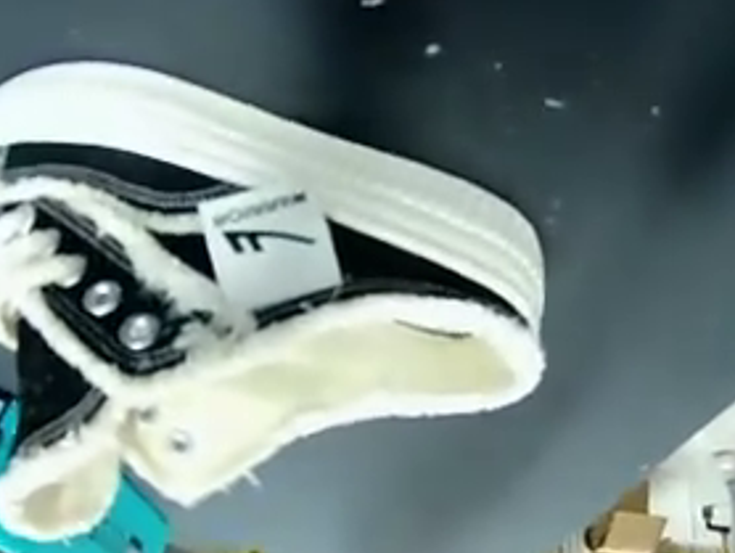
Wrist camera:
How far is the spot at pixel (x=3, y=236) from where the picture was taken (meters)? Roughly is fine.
0.16m

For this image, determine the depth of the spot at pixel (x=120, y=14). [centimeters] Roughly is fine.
17cm

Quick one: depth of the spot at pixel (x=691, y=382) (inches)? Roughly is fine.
9in

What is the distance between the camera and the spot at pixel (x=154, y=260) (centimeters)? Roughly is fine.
15cm

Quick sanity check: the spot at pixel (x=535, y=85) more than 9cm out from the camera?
yep

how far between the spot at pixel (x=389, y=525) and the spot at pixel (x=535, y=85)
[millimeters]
441mm

